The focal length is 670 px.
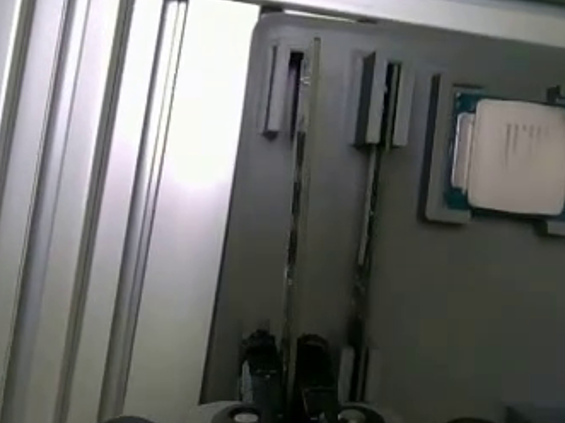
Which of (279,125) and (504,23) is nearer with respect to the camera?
(279,125)

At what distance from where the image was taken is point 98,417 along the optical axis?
0.887 feet

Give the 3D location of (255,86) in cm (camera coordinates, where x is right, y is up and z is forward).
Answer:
(-1.1, 5.0, 26.6)

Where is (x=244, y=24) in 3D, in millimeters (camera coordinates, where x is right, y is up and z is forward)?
(-15, 76, 268)

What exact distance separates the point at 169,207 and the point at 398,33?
0.378ft

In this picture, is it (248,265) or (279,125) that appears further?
(248,265)

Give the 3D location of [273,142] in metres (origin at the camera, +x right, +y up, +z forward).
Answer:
(-0.004, 0.028, 0.266)

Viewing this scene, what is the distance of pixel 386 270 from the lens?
0.270m

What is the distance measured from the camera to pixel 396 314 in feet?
0.890

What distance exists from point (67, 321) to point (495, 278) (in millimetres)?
171

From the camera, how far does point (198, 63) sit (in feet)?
0.876

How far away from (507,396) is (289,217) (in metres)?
0.111

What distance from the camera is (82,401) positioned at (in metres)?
0.270

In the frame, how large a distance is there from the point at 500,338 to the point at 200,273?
0.397 feet

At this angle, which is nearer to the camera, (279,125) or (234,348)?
(279,125)

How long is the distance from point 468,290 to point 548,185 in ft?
0.167

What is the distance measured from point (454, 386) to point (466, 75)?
0.400ft

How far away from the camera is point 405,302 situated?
0.271 meters

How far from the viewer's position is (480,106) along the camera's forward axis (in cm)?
25.8

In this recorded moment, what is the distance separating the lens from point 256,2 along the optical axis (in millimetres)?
270

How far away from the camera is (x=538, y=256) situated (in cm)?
27.6
